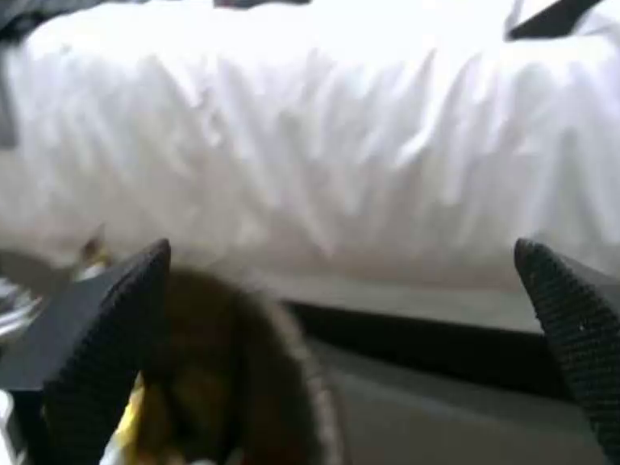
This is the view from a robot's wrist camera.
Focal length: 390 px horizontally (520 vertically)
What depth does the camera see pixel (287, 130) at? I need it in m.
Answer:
0.429 metres
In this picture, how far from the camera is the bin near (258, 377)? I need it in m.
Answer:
0.316 metres
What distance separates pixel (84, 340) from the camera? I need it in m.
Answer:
0.078 metres
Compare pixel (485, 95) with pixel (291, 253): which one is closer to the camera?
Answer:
pixel (485, 95)
